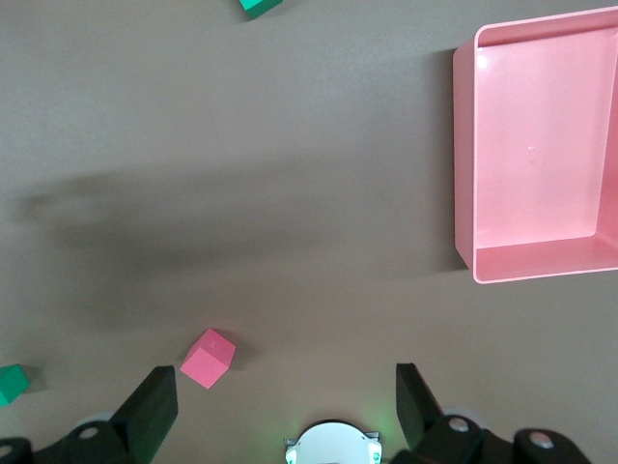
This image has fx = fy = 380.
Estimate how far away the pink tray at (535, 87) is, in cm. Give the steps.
Physical span ≈ 32.6 cm
Opposite edges: (535, 19), (535, 276)
Span in the image = 276 − 19 = 257 px
Depth = focal length × physical span ÷ span in the image = 380 × 32.6 ÷ 257 = 48.2 cm
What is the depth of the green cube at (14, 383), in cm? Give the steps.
Physical span ≈ 6.1 cm
Opposite edges: (14, 364), (14, 399)
Span in the image = 399 − 364 = 35 px
Depth = focal length × physical span ÷ span in the image = 380 × 6.1 ÷ 35 = 66.2 cm
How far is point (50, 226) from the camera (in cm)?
60.6
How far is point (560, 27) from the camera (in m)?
0.462
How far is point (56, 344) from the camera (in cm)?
68.0
